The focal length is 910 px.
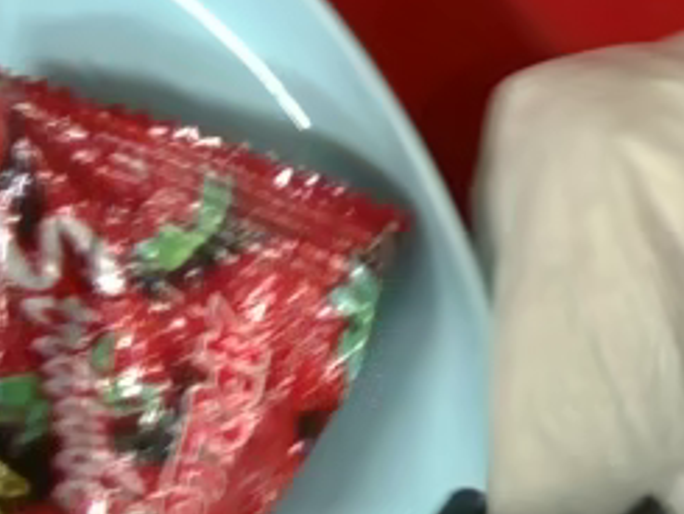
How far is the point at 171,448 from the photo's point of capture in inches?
4.03

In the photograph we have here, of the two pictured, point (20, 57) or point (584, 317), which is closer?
point (584, 317)

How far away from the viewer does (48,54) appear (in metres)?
0.12

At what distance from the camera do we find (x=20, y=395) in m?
0.11

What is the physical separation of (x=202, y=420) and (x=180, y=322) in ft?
0.03

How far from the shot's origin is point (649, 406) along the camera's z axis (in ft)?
0.27

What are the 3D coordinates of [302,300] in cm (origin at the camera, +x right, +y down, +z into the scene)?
(-0.3, 0.4, 9.7)

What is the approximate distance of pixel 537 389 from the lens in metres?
0.09

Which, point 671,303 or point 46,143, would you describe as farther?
point 46,143

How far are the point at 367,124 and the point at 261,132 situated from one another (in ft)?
0.05

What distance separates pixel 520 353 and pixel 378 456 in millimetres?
29

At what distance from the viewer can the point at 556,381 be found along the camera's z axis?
3.31 inches

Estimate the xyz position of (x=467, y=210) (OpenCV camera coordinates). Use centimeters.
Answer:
(1.5, -0.6, 11.0)

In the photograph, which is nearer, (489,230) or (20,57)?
(489,230)

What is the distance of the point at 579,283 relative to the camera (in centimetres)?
8.5

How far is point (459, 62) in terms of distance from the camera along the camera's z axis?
0.360 ft

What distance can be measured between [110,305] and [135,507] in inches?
0.85

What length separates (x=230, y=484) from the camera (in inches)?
4.00

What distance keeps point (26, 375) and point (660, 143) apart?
0.07 metres

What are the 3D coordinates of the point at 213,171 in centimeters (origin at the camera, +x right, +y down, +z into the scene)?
(-1.3, -0.9, 9.9)

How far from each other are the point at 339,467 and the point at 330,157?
0.04 m
